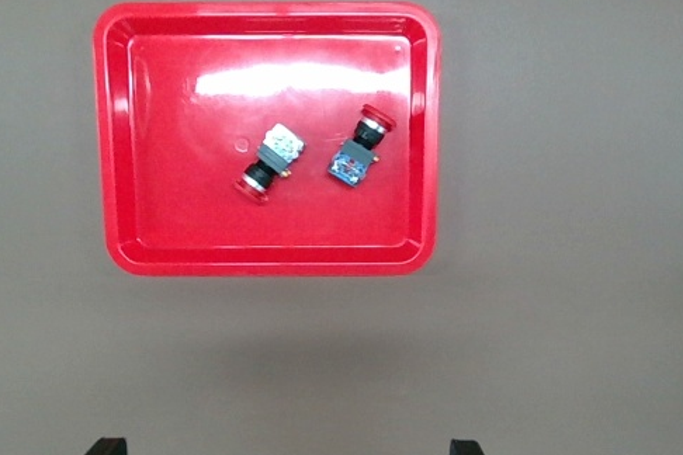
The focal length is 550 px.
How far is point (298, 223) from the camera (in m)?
0.576
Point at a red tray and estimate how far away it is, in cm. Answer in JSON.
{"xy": [180, 183], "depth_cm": 56.7}
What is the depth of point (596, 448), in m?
0.620
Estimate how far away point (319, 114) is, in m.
0.557
